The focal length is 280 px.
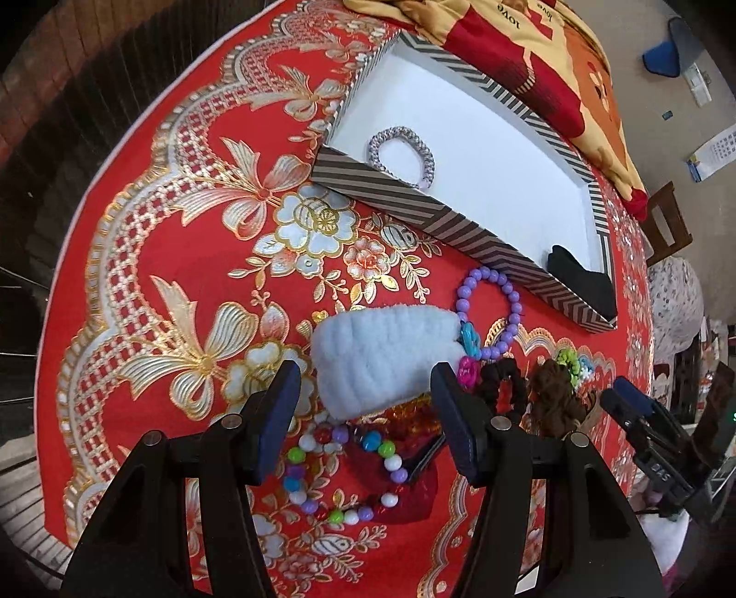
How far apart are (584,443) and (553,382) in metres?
0.16

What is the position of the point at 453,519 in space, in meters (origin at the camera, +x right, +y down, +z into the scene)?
(0.066, 0.162, 0.158)

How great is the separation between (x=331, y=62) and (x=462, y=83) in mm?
152

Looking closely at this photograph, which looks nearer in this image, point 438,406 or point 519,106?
point 438,406

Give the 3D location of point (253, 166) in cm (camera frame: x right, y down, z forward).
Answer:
(-7.1, -8.7, 15.7)

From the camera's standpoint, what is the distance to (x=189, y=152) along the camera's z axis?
14.4 centimetres

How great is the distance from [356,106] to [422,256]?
0.13 meters

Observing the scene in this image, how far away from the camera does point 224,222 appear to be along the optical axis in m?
0.15

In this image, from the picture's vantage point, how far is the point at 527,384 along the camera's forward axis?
0.20 m

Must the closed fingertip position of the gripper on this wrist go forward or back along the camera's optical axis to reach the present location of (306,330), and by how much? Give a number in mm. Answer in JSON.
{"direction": "forward", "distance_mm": 21}

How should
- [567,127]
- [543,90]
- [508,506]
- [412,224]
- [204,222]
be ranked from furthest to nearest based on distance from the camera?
1. [567,127]
2. [543,90]
3. [412,224]
4. [204,222]
5. [508,506]

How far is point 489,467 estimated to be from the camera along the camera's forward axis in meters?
0.06

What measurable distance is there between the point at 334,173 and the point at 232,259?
7.6 cm

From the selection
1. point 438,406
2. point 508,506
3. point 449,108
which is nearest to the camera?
point 508,506

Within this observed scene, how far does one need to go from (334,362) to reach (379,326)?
1.03 inches

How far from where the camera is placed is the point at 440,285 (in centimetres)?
18.5

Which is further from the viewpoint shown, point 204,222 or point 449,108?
point 449,108

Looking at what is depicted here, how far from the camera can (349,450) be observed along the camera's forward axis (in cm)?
14.2

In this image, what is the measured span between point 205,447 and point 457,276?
0.584ft

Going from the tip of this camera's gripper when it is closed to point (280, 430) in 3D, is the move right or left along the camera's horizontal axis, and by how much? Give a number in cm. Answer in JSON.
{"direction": "left", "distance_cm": 2.8}

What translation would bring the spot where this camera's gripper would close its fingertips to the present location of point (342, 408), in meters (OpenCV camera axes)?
(-0.009, 0.011, -0.015)

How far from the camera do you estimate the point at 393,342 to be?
12.7cm

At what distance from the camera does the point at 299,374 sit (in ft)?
0.37

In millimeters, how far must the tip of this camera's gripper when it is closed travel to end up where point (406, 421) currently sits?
48

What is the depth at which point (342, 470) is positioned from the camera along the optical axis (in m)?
0.14

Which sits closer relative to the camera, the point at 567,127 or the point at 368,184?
the point at 368,184

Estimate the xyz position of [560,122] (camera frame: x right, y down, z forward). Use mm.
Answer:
(319, -291, 308)
